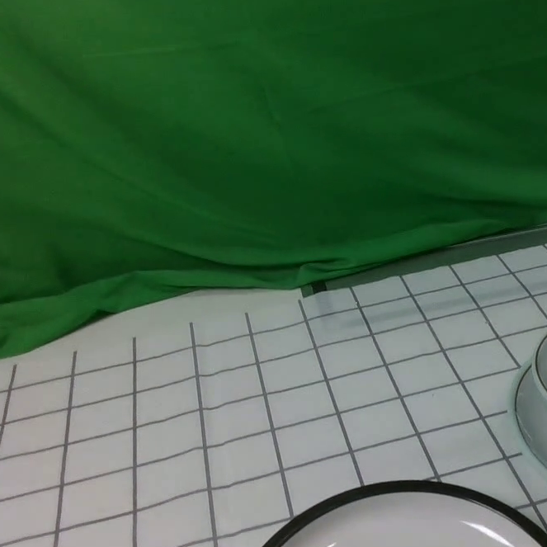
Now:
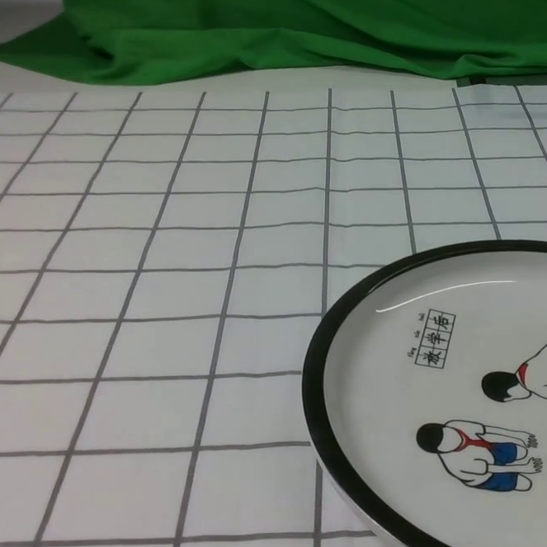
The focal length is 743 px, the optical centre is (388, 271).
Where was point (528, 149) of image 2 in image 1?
[370, 359]
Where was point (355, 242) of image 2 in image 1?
[237, 504]
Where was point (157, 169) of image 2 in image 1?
[47, 458]
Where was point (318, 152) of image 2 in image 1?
[190, 403]
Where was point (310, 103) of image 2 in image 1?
[176, 344]
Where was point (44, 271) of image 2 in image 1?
out of view
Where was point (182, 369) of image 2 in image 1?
out of view
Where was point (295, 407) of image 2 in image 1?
out of view
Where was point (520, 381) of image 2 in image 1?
out of view
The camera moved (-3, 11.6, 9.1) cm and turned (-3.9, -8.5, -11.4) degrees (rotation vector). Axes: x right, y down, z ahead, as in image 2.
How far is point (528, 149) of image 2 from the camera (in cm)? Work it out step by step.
In image 1: (370, 359)
Lens distortion: small
Corrected for the turn = (370, 359) rotated by (3.9, 8.5, 11.4) degrees = (468, 314)
Shift in y = 314 − 149 = 165 px
Pixels from centre = 314 − 271 = 43 px
Depth = (focal length × move down − pixels from centre × move ahead) / shift = (743 × 11.6 − 43 × 9.1) / 165 = (8618.8 − 391.3) / 165 = 8227.5 / 165 = 49.9 cm
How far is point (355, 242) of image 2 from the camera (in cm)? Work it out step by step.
In image 1: (237, 504)
Lens distortion: small
Corrected for the turn = (237, 504) rotated by (3.9, 8.5, 11.4) degrees = (314, 423)
Shift in y = 423 − 242 = 181 px
Pixels from centre = 423 − 271 = 152 px
Depth = (focal length × move down − pixels from centre × move ahead) / shift = (743 × 11.6 − 152 × 9.1) / 181 = (8618.8 − 1383.2) / 181 = 7235.6 / 181 = 40.0 cm
